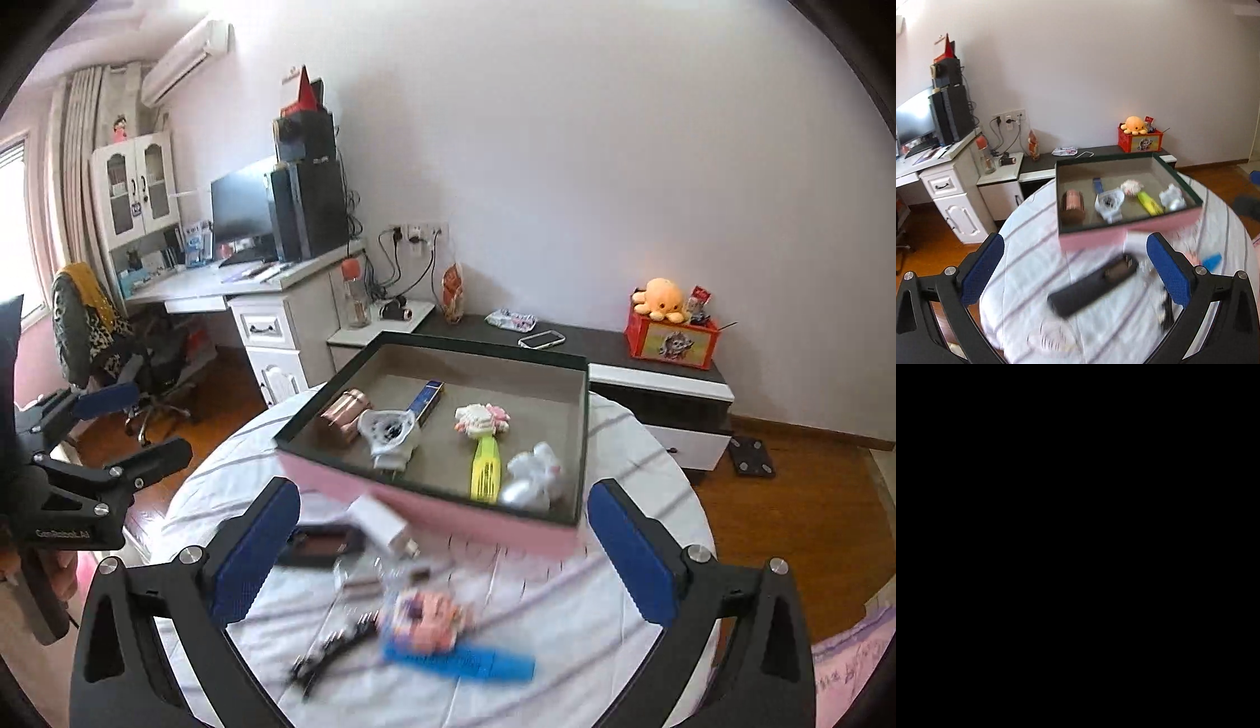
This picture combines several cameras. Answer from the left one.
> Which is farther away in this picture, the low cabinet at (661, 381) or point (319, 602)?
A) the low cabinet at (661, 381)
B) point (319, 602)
A
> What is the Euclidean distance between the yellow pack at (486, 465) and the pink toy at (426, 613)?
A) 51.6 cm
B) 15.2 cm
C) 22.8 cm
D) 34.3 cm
B
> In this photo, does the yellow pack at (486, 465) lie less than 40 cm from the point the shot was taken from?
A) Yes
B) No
A
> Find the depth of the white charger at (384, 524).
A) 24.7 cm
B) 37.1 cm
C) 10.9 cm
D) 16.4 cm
A
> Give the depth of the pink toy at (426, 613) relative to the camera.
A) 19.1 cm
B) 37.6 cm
A
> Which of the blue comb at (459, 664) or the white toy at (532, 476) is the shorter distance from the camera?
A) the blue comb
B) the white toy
A
